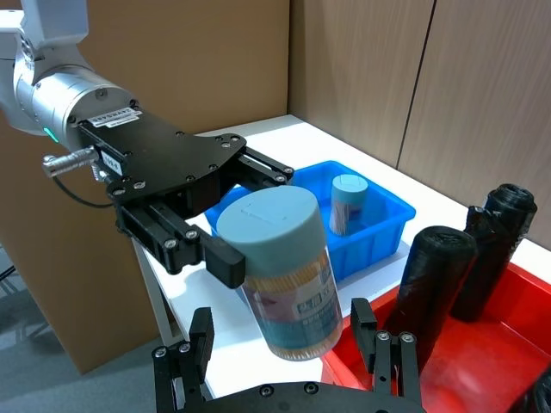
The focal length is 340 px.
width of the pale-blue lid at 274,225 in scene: 4cm.
